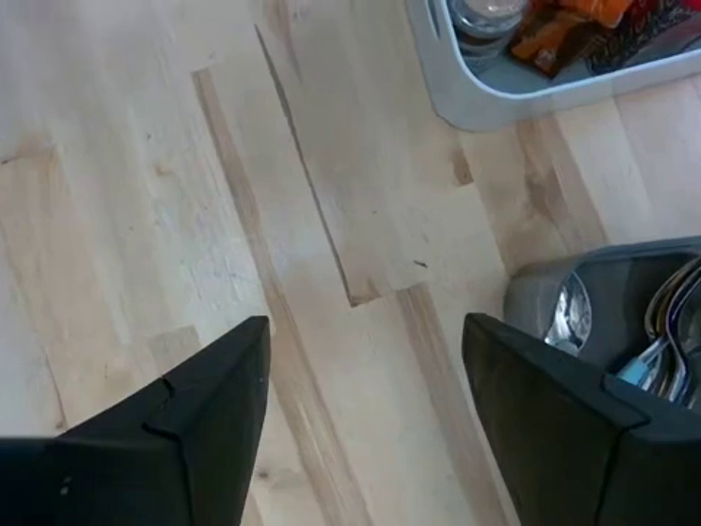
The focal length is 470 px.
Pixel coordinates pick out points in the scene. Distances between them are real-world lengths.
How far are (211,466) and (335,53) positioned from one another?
0.248 m

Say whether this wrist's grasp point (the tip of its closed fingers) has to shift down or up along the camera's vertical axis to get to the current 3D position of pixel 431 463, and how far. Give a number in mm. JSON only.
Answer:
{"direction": "down", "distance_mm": 95}

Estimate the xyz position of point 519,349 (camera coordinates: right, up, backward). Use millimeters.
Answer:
(30, -15, -86)

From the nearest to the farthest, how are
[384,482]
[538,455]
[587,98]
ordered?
1. [538,455]
2. [587,98]
3. [384,482]

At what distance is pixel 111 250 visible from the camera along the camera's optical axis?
10.42 inches

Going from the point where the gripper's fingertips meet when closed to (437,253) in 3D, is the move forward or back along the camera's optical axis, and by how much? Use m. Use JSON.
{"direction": "forward", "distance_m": 0.159}

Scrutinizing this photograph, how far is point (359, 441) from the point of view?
268 mm

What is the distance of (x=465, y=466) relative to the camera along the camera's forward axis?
0.269 m

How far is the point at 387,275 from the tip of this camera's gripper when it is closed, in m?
0.159

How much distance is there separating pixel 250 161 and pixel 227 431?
0.698 feet

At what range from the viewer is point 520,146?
26.9 centimetres

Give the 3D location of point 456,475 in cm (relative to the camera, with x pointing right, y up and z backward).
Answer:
(5.9, -11.9, -26.9)

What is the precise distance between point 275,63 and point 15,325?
211mm

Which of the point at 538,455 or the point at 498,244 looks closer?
the point at 538,455

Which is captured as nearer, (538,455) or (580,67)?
(538,455)

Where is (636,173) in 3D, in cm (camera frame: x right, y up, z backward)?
(15.9, 5.0, -27.0)

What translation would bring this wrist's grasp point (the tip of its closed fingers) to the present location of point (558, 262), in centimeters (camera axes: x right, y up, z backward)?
(9.1, 1.8, -11.6)

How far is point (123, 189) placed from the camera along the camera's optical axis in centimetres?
26.5

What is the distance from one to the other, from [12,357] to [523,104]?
0.300 m

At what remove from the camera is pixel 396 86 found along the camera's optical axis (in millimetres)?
267

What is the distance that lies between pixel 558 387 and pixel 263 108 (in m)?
0.235

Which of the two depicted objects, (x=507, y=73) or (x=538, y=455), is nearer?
(x=538, y=455)

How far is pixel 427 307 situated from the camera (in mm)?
268

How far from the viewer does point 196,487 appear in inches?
2.47

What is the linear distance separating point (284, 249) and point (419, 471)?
146 millimetres

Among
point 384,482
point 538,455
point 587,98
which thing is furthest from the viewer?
point 384,482

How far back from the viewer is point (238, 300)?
266 millimetres
